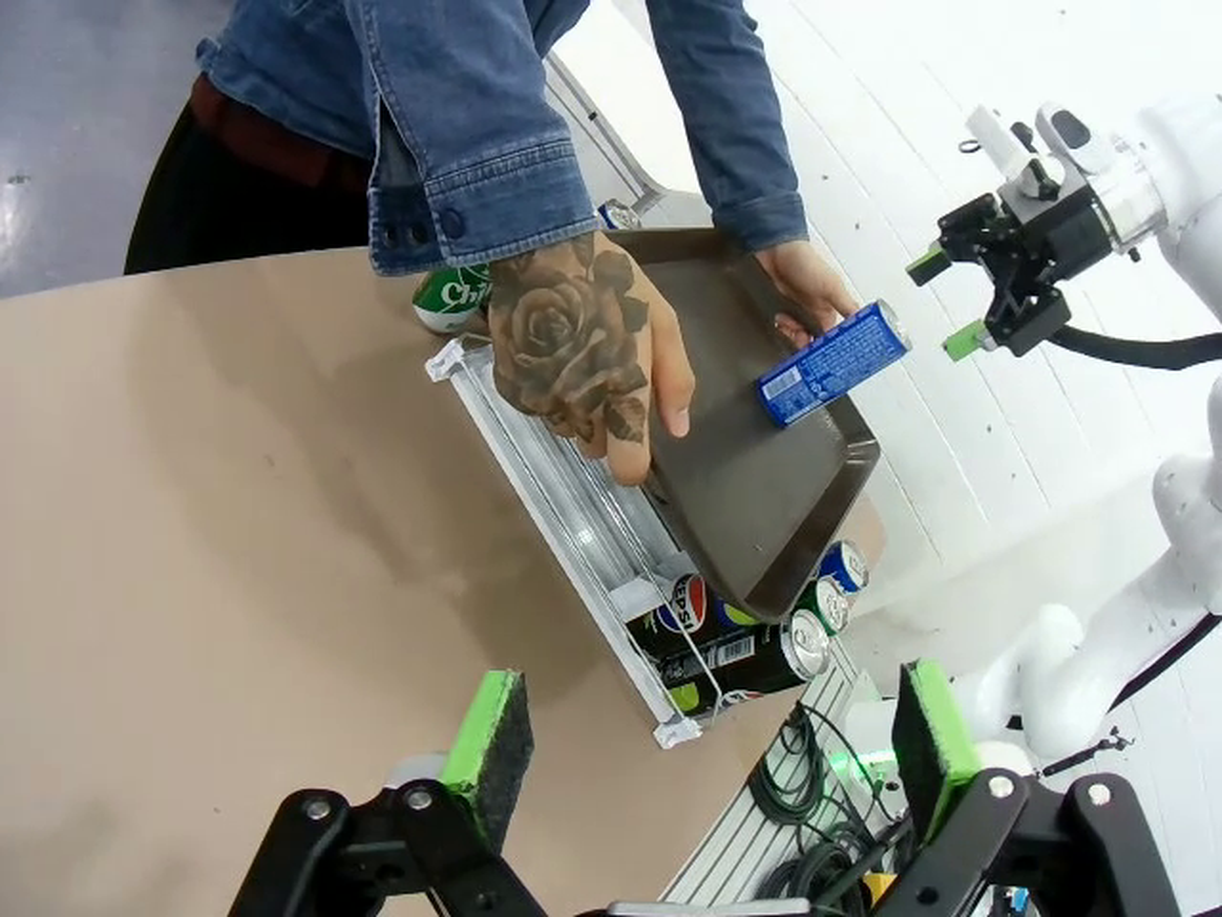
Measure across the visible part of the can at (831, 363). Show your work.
True size ≈ 5.1 cm
Endpoints: (815, 339), (849, 390)
Size in the image = √((849 - 815)² + (390 - 339)²) = 61 px
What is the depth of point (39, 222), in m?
1.11
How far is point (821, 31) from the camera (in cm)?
150.7
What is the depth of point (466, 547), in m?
0.51
